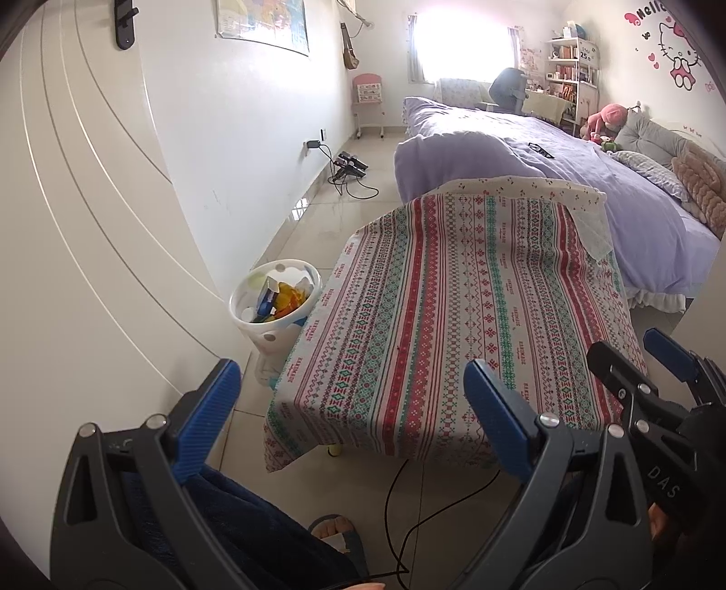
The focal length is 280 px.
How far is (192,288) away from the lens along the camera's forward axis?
0.50 m

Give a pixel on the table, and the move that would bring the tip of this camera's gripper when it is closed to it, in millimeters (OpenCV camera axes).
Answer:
(454, 318), offset (153, 12, 267)

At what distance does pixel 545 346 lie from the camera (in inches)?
13.11

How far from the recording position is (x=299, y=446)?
375mm

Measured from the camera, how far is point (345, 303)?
442 millimetres

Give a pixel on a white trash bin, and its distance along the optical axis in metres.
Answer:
(272, 308), 0.516 metres

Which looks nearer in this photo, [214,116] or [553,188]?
[553,188]

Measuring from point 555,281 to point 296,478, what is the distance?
67.4cm

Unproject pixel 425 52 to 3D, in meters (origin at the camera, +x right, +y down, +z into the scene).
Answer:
(0.814, -2.590, 2.201)

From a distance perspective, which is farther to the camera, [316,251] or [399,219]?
[316,251]

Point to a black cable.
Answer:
[414, 528]

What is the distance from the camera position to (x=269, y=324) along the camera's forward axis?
442 mm

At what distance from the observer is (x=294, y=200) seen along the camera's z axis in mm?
1316

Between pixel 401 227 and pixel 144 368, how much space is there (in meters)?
0.55

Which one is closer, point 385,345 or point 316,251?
point 385,345

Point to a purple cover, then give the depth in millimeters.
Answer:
[567,159], 565 millimeters

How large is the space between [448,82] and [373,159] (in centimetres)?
130.3

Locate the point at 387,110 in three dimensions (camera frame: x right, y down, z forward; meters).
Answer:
(0.394, -1.991, 2.690)

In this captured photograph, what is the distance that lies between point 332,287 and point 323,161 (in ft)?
5.05

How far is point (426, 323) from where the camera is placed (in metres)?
0.40

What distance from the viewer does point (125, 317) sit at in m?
0.32
